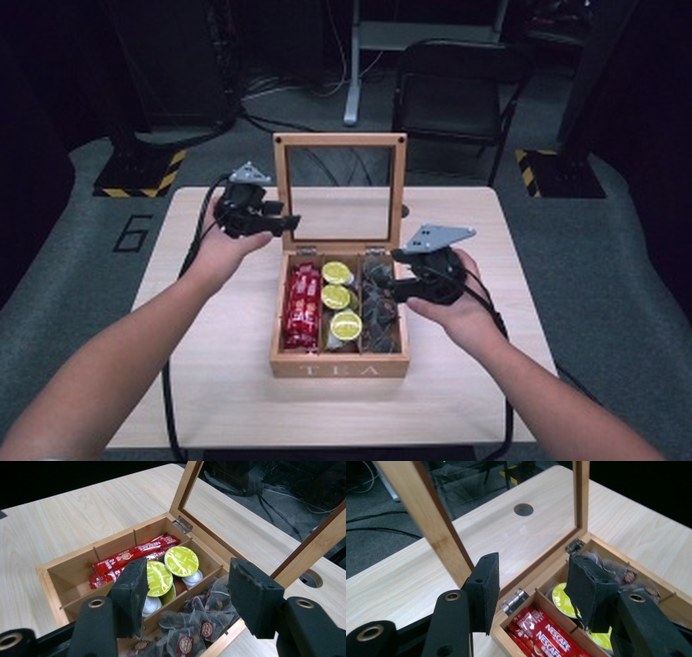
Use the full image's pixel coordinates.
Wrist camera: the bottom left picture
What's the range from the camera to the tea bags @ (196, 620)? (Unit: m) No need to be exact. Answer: 0.23 m
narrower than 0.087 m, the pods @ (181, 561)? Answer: yes
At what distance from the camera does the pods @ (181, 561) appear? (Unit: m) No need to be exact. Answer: 0.27 m
